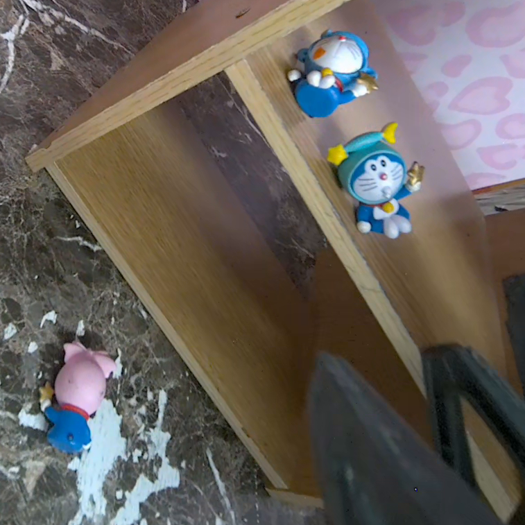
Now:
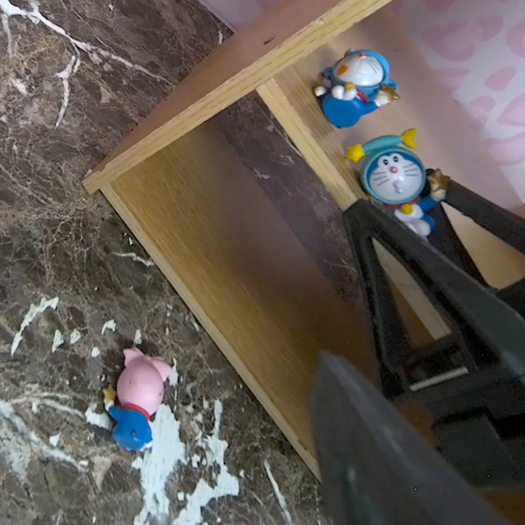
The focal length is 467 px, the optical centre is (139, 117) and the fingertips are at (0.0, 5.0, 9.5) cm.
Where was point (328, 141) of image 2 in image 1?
[299, 131]
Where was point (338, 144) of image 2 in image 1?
[311, 136]
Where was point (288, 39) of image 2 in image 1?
[265, 15]
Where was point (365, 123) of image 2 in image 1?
[341, 115]
